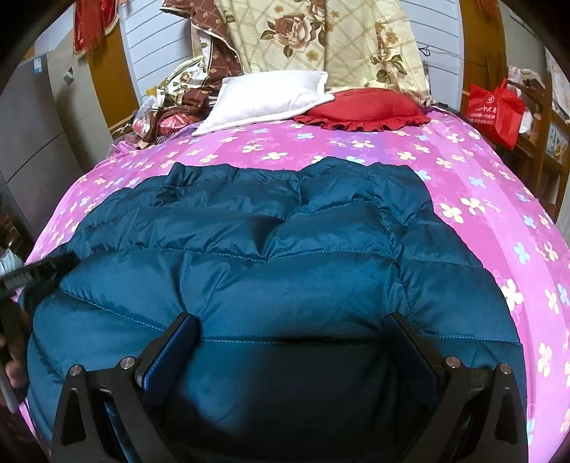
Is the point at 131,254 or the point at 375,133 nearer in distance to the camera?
the point at 131,254

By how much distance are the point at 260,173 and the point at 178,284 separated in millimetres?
128

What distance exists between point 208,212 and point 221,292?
0.07m

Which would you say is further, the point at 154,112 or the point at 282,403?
the point at 154,112

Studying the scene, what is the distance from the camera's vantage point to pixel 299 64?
0.62 meters

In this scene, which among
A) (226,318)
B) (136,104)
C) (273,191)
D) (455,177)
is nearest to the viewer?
(226,318)

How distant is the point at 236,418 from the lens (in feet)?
0.25

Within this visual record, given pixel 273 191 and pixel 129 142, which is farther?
pixel 129 142

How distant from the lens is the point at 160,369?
6.9cm

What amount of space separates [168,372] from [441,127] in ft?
2.39

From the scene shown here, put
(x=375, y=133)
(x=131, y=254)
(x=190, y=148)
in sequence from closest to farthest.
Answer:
(x=131, y=254), (x=375, y=133), (x=190, y=148)

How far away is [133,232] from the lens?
15.0cm

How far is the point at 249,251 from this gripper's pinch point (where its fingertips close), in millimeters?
45

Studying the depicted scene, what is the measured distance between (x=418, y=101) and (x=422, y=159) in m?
0.45

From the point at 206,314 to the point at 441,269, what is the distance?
0.14 meters

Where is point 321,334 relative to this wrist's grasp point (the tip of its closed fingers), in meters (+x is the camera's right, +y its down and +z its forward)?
(0.016, 0.004, -0.026)

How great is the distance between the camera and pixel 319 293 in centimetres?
11.2

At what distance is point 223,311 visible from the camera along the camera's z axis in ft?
0.37

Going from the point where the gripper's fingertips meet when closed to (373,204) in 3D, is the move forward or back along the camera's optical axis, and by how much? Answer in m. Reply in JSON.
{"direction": "forward", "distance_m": 0.027}

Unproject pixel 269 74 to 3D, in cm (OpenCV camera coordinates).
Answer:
(-6.3, -64.1, 59.6)

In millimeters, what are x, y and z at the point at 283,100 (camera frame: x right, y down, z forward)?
(-10, -424, 506)

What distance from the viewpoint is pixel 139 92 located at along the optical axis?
763mm

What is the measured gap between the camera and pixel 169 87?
0.64m

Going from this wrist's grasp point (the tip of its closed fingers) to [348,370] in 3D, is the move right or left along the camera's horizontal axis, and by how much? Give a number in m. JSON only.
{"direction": "right", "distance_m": 0.029}

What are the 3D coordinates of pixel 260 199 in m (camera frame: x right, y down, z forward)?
(-0.021, -0.041, 0.168)

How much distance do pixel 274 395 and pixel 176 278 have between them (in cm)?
9.0

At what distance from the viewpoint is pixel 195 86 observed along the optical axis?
64.4 cm
